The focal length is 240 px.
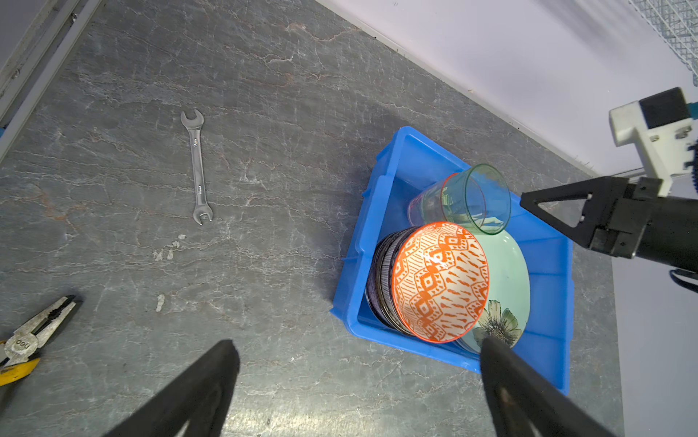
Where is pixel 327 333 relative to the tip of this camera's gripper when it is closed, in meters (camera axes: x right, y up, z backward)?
(-0.035, -0.098, -0.237)

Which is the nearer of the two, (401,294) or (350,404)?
(401,294)

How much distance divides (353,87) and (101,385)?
18.41 inches

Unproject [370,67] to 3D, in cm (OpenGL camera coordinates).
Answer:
(3.1, 24.7, -43.9)

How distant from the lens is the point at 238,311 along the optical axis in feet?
0.972

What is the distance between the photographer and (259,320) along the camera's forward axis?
11.94 inches

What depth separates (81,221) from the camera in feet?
0.838

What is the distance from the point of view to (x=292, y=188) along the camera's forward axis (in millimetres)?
346

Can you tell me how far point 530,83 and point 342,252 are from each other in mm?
517

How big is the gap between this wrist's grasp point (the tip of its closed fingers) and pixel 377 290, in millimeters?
183

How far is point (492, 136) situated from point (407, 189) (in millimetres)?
272

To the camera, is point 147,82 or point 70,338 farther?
point 147,82

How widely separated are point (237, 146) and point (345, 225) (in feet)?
0.585

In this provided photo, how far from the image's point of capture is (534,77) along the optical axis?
50.0 centimetres

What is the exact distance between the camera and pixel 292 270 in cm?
32.8

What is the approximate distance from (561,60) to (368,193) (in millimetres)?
456

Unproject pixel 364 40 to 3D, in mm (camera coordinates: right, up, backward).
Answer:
(21, 293, -443)

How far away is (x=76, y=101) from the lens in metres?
0.270

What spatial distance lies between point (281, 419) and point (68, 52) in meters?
0.462

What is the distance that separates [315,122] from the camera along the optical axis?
37.8 cm

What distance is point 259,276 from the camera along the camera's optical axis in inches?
12.24

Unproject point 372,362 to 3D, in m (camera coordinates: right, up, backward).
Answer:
(0.027, -0.195, -0.349)

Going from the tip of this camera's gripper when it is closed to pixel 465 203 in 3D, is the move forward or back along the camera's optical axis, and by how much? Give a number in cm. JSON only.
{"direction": "forward", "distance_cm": 19.4}

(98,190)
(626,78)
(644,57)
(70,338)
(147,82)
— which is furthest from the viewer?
(626,78)

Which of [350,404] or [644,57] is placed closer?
[350,404]

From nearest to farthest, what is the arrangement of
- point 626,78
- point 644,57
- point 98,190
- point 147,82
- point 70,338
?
1. point 70,338
2. point 98,190
3. point 147,82
4. point 644,57
5. point 626,78

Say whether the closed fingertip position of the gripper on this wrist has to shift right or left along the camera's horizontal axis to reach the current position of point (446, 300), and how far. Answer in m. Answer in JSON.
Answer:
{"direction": "right", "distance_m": 0.113}
